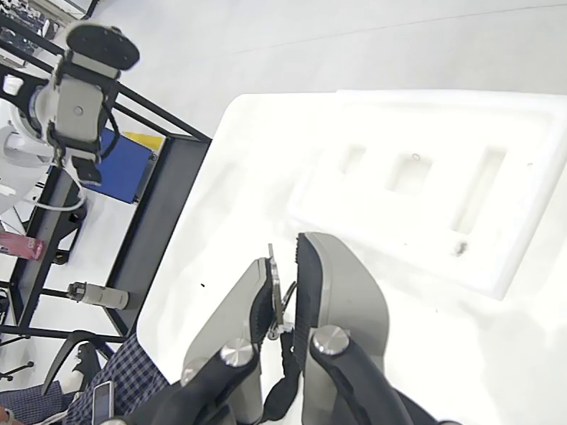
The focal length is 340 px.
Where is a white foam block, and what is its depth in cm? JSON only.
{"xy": [441, 181], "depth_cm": 38.8}
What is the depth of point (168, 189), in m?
1.310
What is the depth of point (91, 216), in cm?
288.6
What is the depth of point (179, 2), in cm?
284.7
